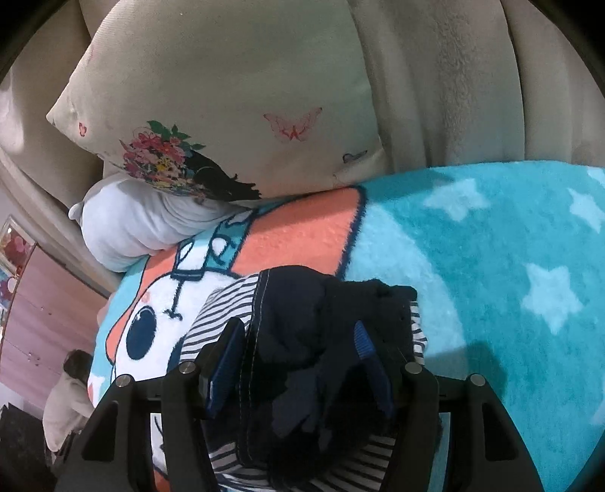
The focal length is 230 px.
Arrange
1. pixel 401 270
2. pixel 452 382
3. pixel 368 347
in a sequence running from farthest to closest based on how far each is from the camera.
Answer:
pixel 401 270, pixel 368 347, pixel 452 382

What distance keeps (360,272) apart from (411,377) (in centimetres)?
10.8

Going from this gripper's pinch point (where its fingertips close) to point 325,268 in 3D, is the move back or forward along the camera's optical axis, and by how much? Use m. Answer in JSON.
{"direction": "forward", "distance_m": 0.058}

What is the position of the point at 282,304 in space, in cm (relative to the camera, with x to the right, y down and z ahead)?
(-1.0, 2.5, 12.9)

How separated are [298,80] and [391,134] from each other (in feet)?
0.37

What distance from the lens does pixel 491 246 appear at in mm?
125

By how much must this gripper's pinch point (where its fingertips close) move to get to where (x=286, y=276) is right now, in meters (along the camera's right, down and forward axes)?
(-0.009, -0.027, 0.011)

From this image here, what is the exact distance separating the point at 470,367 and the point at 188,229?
364mm

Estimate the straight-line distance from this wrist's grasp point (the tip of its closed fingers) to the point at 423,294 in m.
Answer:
0.08

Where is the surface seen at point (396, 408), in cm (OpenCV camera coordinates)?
(3.1, 4.7, 5.8)

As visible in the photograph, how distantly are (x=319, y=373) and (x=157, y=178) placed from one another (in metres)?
0.24

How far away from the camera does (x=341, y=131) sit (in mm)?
169

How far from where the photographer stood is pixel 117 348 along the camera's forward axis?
0.977ft

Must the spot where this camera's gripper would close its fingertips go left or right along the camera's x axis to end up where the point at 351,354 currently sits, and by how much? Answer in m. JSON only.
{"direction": "right", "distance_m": 0.024}

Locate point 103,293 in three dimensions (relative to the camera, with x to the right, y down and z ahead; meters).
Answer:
(-1.521, 0.254, 1.313)

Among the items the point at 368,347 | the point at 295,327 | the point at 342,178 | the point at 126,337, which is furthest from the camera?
the point at 126,337

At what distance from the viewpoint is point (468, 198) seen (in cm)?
15.3

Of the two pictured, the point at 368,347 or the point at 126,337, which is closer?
the point at 368,347

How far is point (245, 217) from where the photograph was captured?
0.944 feet

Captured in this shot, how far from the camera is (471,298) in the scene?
119mm

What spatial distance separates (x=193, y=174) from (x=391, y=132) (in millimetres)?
192

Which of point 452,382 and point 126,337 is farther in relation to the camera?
point 126,337

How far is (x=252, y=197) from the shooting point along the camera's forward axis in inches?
9.58

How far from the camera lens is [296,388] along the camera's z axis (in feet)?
0.33

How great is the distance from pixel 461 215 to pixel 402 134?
3.88 inches

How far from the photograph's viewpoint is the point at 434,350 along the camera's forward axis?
11.6 centimetres

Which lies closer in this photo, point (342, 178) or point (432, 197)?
point (432, 197)
